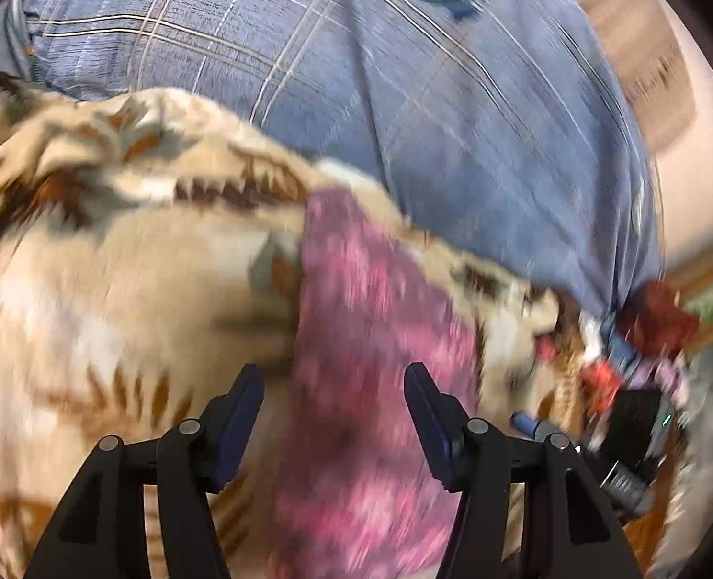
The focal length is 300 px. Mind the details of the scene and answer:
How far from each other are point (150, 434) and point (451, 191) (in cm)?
38.9

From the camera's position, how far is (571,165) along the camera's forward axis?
316 mm

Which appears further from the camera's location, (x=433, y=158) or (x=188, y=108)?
(x=433, y=158)

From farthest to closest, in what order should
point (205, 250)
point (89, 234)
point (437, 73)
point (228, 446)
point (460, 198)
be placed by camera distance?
1. point (460, 198)
2. point (437, 73)
3. point (205, 250)
4. point (89, 234)
5. point (228, 446)

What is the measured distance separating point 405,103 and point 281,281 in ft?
0.81

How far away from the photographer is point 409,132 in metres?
0.31

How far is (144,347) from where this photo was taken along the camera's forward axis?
0.440 ft

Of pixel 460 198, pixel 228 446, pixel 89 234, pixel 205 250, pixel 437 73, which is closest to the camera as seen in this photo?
pixel 228 446

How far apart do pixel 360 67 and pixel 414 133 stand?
0.10 metres

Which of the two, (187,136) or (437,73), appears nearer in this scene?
(187,136)

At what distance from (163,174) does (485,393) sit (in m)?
0.41

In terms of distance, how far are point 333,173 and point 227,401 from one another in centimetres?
24.9

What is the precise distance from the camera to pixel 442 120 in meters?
0.30

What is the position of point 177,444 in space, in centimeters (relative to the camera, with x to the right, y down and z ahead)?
(-4.8, 4.2, 6.1)

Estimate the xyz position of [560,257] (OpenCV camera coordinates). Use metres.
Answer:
(0.350, -0.055, 0.413)

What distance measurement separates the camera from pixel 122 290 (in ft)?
0.44

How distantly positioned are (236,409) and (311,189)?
218 mm

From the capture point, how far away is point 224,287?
181mm

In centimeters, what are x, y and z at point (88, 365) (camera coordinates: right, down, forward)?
(-14.7, 4.2, 10.7)

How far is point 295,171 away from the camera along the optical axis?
9.94 inches

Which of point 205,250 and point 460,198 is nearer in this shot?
point 205,250

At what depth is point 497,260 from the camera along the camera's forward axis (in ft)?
1.34

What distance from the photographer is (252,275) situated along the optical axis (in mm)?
198
